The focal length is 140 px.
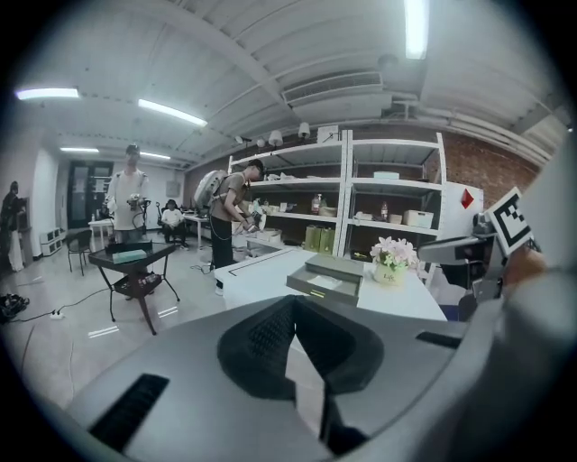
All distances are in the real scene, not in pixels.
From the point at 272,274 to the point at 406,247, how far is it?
1.762ft

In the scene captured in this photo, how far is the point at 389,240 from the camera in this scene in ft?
1.49

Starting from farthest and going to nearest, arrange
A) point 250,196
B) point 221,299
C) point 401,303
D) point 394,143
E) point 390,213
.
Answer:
point 250,196
point 390,213
point 221,299
point 394,143
point 401,303

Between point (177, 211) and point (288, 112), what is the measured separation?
10.902ft

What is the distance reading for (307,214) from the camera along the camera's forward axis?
1.61 meters

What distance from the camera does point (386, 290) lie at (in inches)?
16.96

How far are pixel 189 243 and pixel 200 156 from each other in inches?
121.56

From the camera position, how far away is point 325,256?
665 millimetres

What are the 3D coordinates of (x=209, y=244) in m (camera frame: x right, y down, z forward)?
(-2.158, 0.383, 3.301)

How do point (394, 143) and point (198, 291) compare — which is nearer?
point (394, 143)

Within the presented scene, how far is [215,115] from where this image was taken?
1960mm

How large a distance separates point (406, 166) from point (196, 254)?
4018 millimetres

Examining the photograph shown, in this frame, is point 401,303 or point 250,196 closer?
point 401,303

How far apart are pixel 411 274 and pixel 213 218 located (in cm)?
169.2

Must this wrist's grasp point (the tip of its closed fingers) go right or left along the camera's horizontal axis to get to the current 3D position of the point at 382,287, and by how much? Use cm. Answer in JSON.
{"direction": "right", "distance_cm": 35.0}

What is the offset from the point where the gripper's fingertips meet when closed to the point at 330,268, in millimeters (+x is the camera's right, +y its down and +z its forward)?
(147, 95, 403)

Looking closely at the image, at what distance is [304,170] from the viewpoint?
2157 millimetres

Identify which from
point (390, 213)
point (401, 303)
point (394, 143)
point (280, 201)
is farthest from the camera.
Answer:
point (280, 201)

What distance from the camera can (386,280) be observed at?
1.545 feet

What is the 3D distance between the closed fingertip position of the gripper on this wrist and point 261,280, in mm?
407

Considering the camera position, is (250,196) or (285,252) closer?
(285,252)

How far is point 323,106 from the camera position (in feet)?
4.86

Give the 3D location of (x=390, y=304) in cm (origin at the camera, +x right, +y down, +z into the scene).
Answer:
(31.0, 23.0, 33.7)

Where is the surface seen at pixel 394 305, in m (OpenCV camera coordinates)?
(0.320, 0.232, 0.332)

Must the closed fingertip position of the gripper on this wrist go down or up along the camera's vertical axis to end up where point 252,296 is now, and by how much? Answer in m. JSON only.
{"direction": "down", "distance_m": 0.144}

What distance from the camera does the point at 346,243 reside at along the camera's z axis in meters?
1.81

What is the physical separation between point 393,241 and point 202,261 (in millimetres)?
2884
